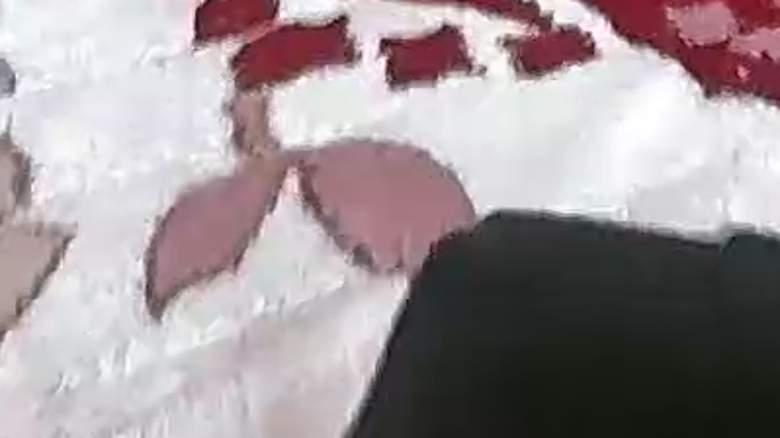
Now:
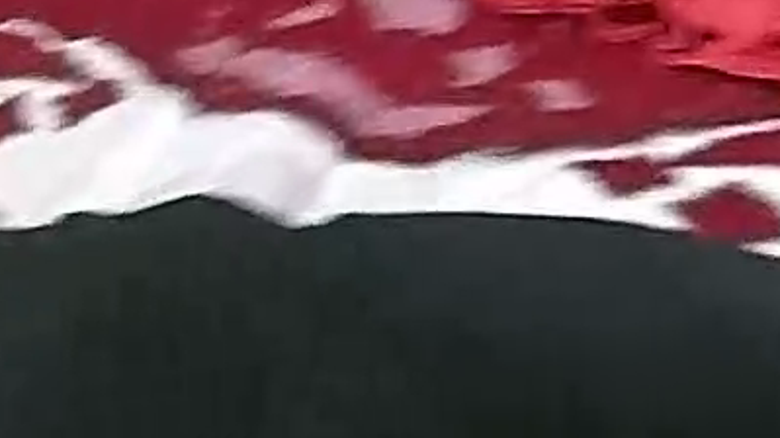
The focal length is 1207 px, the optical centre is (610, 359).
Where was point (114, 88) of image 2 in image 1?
[584, 40]
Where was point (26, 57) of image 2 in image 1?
out of view
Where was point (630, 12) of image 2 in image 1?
out of view
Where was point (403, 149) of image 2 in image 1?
out of view
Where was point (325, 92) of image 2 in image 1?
out of view
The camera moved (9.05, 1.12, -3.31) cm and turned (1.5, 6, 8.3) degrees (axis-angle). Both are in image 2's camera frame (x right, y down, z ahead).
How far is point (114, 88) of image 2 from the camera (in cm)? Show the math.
In image 1: (584, 40)
Lens distortion: too large to triangulate
Depth ≈ 30.3 cm
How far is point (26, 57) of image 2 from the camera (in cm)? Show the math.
In image 1: out of view, so can't triangulate
Depth ≈ 32.0 cm
